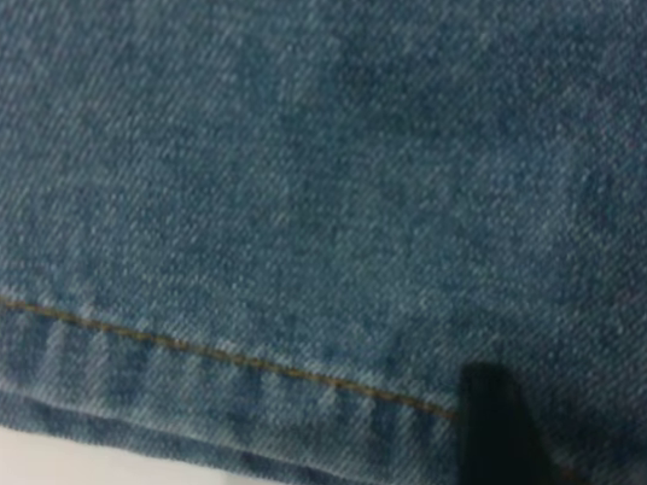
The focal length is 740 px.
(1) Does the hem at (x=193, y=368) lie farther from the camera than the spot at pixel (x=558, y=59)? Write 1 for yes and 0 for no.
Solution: 1
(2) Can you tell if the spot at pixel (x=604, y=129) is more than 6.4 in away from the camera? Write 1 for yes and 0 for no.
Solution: 0
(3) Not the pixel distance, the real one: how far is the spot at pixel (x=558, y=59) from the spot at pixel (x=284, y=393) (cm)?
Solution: 7.0 cm.
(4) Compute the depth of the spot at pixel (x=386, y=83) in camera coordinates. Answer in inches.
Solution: 4.4 in.
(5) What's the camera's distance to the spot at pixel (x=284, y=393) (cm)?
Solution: 12.9 cm.
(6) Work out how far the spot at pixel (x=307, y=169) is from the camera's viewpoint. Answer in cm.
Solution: 12.0 cm.
